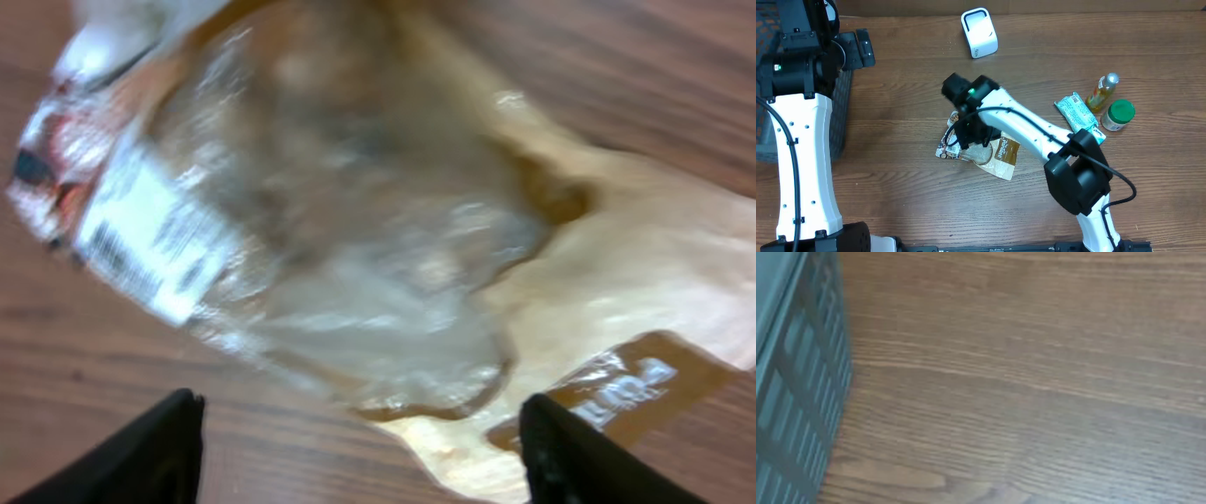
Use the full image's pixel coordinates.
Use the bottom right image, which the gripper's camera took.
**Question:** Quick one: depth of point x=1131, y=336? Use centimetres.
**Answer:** Around 49.0 centimetres

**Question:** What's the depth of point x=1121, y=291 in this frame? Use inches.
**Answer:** Around 20.0 inches

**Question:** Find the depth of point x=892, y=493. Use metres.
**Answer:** Around 0.426 metres

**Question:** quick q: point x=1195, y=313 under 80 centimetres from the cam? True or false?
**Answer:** True

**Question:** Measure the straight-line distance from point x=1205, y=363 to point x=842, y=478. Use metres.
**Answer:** Around 0.313 metres

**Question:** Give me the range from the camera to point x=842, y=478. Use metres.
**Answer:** Around 0.428 metres

